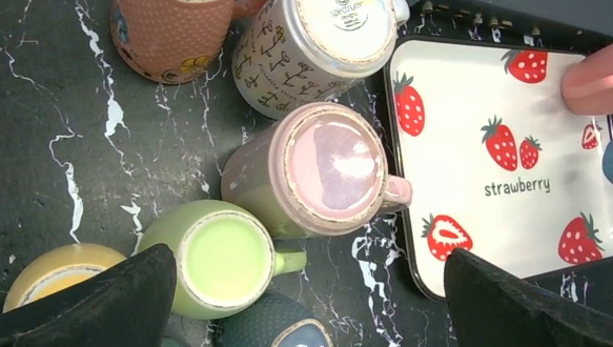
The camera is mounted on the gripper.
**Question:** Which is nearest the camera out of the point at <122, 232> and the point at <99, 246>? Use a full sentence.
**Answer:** The nearer to the camera, of the point at <122, 232> and the point at <99, 246>, is the point at <99, 246>.

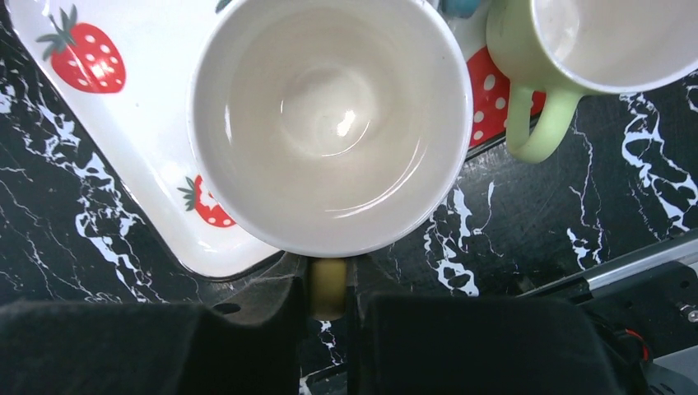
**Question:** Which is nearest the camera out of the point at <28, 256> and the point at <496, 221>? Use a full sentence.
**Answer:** The nearer to the camera, of the point at <28, 256> and the point at <496, 221>, is the point at <496, 221>.

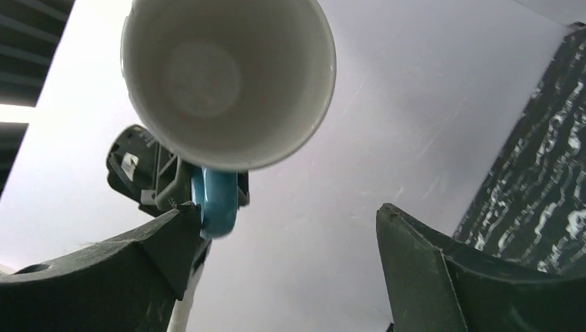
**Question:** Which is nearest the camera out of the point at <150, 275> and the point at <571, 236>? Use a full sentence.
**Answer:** The nearer to the camera, of the point at <150, 275> and the point at <571, 236>, is the point at <150, 275>.

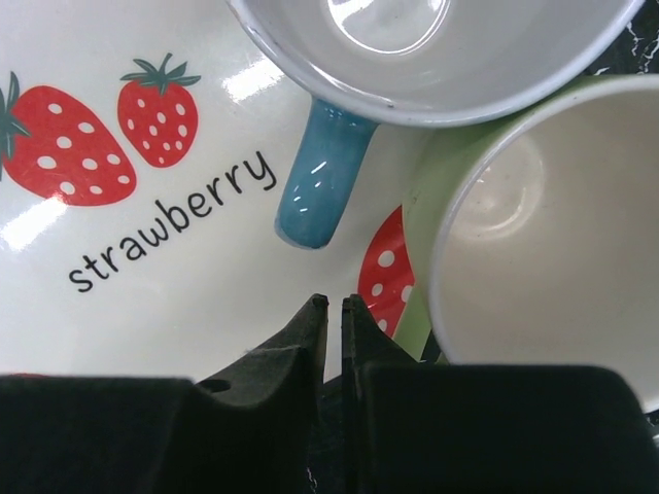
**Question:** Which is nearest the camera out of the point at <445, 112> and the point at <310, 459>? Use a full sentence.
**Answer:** The nearer to the camera, of the point at <445, 112> and the point at <310, 459>, is the point at <445, 112>.

